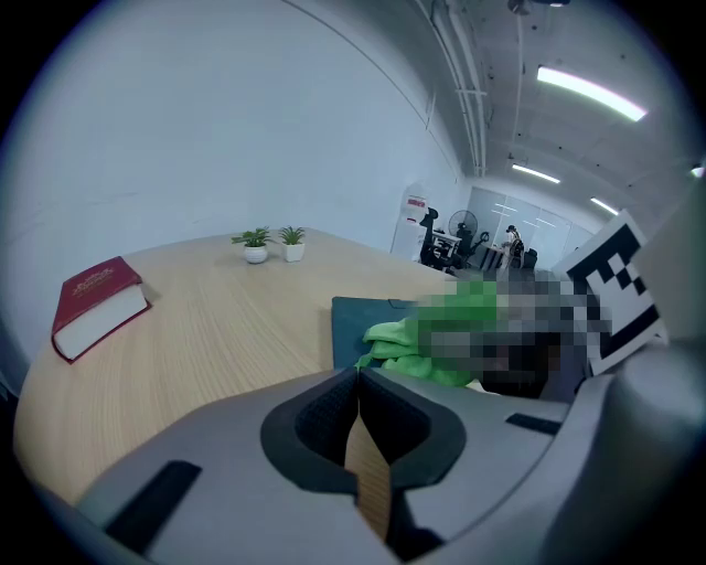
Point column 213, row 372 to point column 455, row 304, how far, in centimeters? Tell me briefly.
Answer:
Best guess: 24.3 cm.
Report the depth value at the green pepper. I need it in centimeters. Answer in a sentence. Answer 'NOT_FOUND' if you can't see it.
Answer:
NOT_FOUND
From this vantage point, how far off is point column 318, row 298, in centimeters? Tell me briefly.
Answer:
28.8 cm or so.
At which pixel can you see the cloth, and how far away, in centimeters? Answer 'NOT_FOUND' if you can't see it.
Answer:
column 388, row 332, 16.8 cm
